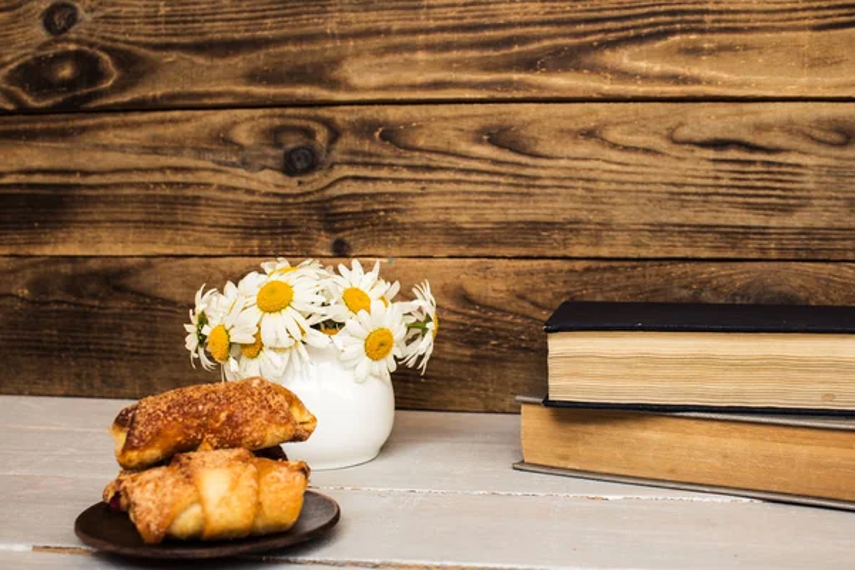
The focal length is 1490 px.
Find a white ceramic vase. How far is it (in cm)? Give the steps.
Position in the image: (339, 412)
Edges: (312, 346), (358, 463)
Size in the image = √((358 − 312)² + (463 − 346)²) = 126 px
Actual size ≈ 7.7 cm
Depth = focal length × actual size / size in the image = 1490 × 7.7 / 126 = 91.1 cm
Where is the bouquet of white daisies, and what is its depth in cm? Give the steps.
Position in the image: (309, 318)
Edges: (184, 327), (438, 321)
Size in the image = √((438 − 184)² + (327 − 321)²) = 254 px
Actual size ≈ 15.6 cm
Depth = focal length × actual size / size in the image = 1490 × 15.6 / 254 = 91.5 cm
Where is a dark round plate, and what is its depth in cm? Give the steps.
Position in the image: (131, 545)
Edges: (80, 539), (337, 522)
Size in the image = √((337 − 80)² + (539 − 522)²) = 258 px
Actual size ≈ 13.0 cm
Depth = focal length × actual size / size in the image = 1490 × 13.0 / 258 = 75.1 cm
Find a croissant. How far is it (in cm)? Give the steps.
Position in the image: (210, 421)
Edges: (111, 433), (305, 408)
Size in the image = √((305 − 111)² + (433 − 408)²) = 196 px
Actual size ≈ 10.3 cm
Depth = focal length × actual size / size in the image = 1490 × 10.3 / 196 = 78.3 cm
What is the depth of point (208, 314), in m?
0.924
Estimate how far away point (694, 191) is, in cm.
106.0
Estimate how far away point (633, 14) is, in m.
1.060
